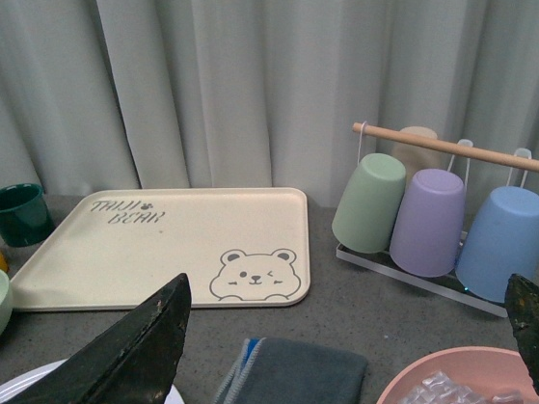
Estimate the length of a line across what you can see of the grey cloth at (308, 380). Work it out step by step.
True size ≈ 13.3 cm
Opposite edges: (223, 380), (363, 380)
Size in the image = 363 - 223 = 140 px
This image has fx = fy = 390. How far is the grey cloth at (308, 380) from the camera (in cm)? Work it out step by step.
Depth = focal length * true size / size in the image = 390 * 13.3 / 140 = 37.0 cm
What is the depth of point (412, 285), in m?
0.491
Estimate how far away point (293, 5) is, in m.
0.513
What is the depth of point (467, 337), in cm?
42.4
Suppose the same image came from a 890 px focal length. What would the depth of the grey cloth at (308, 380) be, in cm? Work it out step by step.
Depth = focal length * true size / size in the image = 890 * 13.3 / 140 = 84.5 cm
